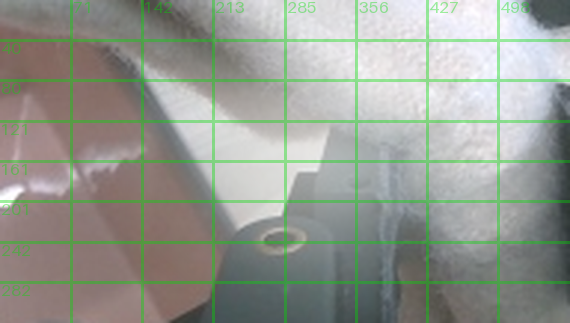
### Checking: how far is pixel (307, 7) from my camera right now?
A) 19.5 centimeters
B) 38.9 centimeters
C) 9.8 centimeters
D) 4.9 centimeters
C

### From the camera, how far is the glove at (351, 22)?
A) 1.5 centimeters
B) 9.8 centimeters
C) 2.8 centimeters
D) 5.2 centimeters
B

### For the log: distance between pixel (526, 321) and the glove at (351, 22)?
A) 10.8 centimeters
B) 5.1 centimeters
B

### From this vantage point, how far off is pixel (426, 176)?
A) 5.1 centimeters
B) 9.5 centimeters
B

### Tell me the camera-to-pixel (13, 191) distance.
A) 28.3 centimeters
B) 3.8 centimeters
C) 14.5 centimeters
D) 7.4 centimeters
A

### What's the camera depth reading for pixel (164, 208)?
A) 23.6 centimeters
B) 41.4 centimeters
A

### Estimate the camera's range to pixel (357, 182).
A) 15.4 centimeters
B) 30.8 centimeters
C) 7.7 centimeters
C

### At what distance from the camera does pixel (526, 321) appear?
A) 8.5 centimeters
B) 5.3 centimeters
A

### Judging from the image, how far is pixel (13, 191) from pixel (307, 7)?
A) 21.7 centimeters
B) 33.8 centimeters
A

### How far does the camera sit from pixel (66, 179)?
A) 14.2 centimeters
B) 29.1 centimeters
B

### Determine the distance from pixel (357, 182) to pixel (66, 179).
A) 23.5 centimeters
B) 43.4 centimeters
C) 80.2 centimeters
A

